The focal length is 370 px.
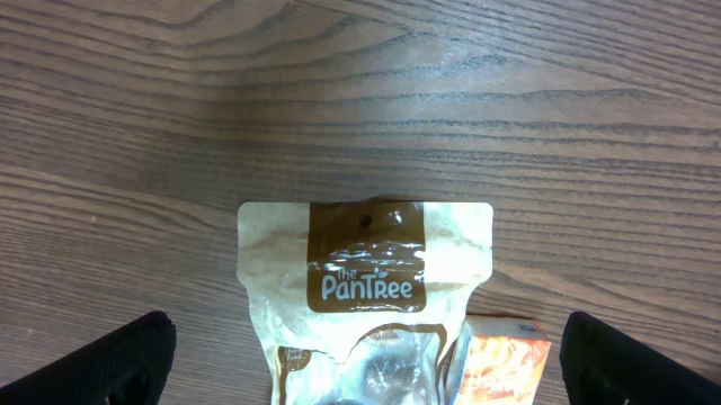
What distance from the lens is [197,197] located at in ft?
0.73

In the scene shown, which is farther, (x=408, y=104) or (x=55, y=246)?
(x=55, y=246)

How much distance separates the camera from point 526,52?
0.649ft

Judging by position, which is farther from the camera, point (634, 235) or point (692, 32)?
point (634, 235)

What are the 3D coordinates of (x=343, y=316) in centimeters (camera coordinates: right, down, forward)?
(-1.1, 6.6, 21.4)

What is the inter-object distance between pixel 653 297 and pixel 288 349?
248 millimetres

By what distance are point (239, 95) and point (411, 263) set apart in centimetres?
13.7

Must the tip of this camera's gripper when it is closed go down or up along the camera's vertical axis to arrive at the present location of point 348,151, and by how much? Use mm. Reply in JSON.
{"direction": "up", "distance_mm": 64}

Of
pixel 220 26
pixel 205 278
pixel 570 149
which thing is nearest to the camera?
pixel 220 26

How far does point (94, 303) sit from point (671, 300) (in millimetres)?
391

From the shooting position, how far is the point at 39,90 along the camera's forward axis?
7.96 inches

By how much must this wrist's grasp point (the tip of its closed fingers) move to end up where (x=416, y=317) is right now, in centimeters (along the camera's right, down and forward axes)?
(3.3, 3.3, 11.8)

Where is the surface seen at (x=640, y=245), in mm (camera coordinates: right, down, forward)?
(179, 27, 233)

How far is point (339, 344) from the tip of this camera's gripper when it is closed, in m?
0.14

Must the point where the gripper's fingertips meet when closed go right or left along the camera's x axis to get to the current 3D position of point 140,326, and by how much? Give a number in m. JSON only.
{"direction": "left", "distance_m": 0.049}

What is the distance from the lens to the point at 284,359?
24.6 centimetres

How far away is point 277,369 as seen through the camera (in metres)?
0.25

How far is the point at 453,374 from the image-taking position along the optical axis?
0.24 m

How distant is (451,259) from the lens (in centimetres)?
21.7

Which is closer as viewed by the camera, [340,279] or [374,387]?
[340,279]

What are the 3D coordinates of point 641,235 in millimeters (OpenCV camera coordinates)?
(178, 21, 231)

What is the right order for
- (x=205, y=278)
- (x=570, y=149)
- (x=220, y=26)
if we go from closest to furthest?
1. (x=220, y=26)
2. (x=570, y=149)
3. (x=205, y=278)

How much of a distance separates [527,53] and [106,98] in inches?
9.26

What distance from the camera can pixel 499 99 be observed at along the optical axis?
0.20 metres

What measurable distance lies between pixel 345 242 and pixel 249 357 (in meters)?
0.12

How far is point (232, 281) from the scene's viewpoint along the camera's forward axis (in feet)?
0.78

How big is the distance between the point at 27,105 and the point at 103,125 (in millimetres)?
42
